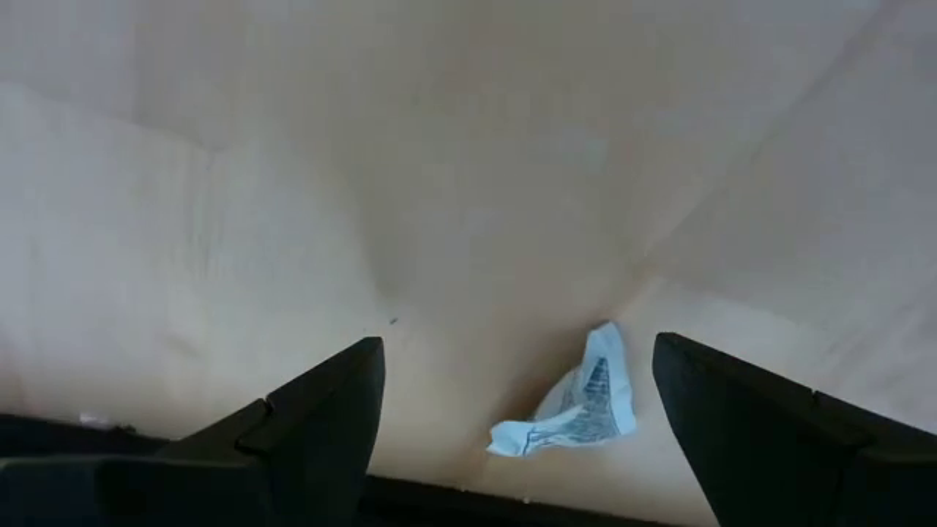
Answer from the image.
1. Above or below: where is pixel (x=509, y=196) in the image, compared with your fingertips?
above
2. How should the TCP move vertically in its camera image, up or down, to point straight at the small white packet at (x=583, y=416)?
down
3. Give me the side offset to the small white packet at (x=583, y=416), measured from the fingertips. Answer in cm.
right 2.0 centimeters
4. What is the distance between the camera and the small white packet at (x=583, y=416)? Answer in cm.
approximately 12.9 centimeters
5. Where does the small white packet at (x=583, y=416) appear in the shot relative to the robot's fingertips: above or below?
below
